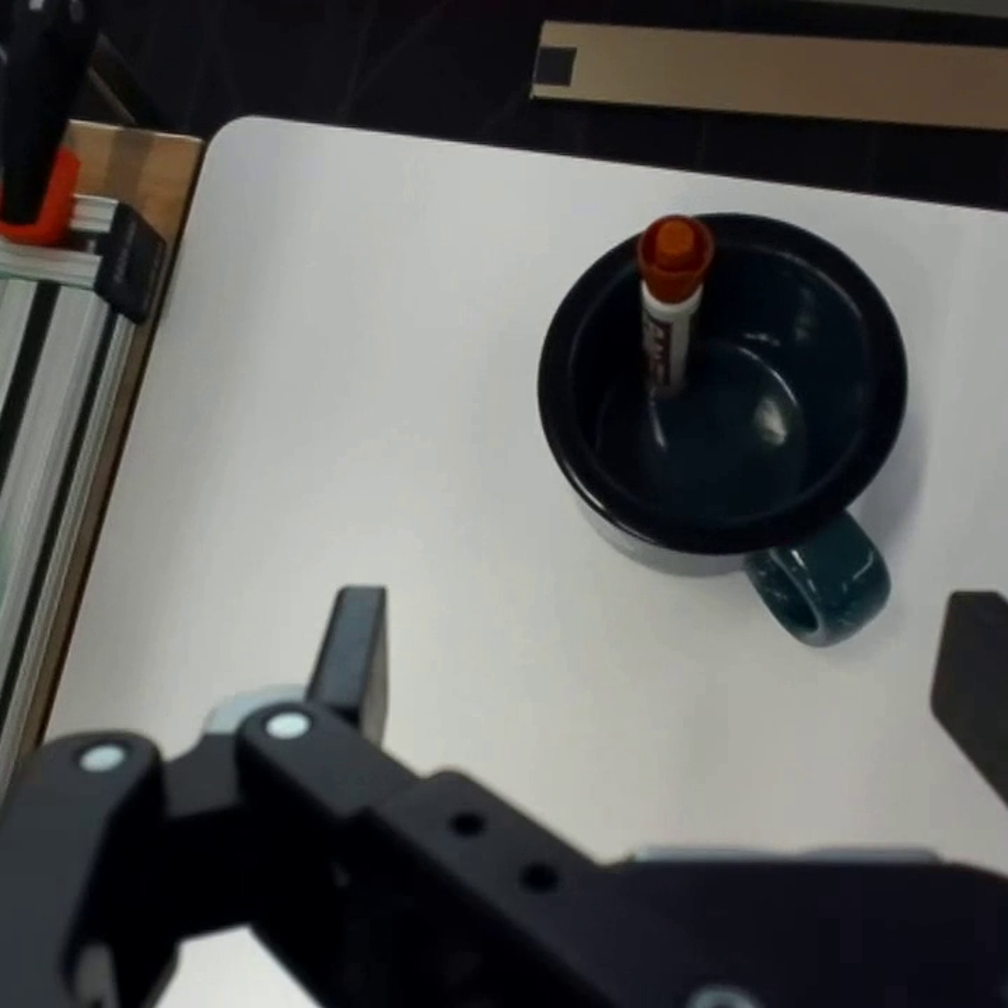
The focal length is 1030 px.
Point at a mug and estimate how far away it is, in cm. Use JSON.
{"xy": [717, 473], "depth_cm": 37.2}
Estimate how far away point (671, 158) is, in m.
1.251
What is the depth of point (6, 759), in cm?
39.1
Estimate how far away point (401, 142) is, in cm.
42.7
